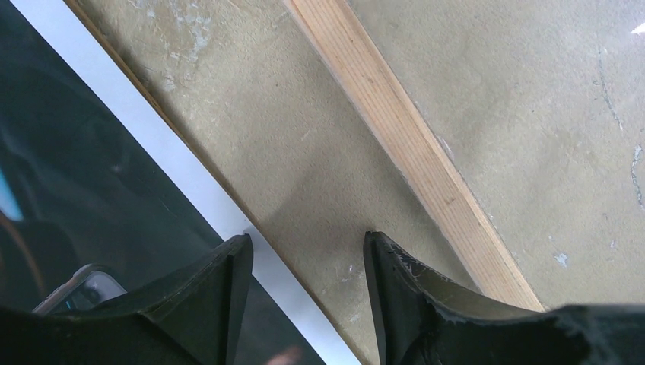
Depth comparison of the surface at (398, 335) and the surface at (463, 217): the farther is the surface at (463, 217).
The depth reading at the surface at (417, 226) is 14.8 centimeters.
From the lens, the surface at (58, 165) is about 14.4 centimeters away.
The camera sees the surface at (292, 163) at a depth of 14.2 centimeters.
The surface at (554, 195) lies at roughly 14.2 centimeters from the camera.
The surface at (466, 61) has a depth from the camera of 12.9 centimeters.
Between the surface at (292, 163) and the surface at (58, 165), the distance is 10.4 centimeters.
